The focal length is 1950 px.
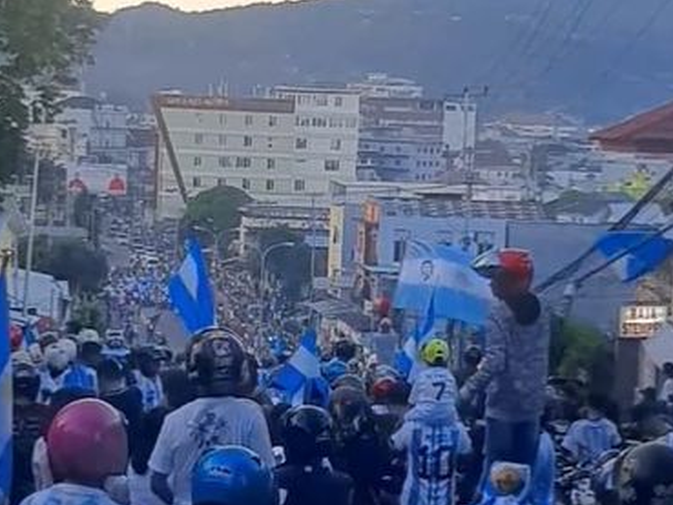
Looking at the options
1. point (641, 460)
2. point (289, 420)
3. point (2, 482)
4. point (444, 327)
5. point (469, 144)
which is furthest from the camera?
point (469, 144)

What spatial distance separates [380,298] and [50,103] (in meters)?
19.7

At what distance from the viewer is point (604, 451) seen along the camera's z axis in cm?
1374

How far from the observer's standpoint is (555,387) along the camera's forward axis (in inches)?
679

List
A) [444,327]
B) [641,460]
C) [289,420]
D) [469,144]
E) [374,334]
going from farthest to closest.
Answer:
[469,144]
[374,334]
[444,327]
[289,420]
[641,460]

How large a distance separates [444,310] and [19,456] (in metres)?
7.18

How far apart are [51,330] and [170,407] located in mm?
16855

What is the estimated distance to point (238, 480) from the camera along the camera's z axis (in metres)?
6.00

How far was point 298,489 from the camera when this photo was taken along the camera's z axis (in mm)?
8852

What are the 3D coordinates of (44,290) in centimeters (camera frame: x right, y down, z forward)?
(-873, 115, 5813)

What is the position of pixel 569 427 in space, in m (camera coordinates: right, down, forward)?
(1.78, 1.33, 14.85)

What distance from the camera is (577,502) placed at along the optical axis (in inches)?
461

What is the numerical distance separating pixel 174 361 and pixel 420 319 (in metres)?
3.42

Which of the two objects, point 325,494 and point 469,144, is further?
point 469,144

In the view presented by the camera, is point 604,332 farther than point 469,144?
No

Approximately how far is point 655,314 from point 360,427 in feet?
86.8

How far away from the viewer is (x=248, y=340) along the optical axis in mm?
61496

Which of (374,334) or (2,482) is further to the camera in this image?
(374,334)

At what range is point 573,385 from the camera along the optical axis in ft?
56.8

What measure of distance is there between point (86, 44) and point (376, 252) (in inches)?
1308

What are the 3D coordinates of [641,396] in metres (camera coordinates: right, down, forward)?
(2.51, 1.19, 16.10)

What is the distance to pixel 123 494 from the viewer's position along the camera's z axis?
770cm

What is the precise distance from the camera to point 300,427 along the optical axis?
29.8 feet
